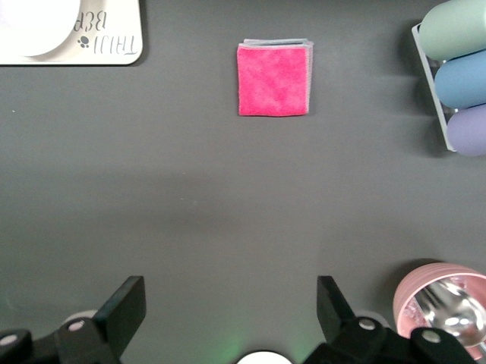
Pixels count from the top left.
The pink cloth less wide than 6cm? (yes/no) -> no
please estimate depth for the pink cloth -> 49.3cm
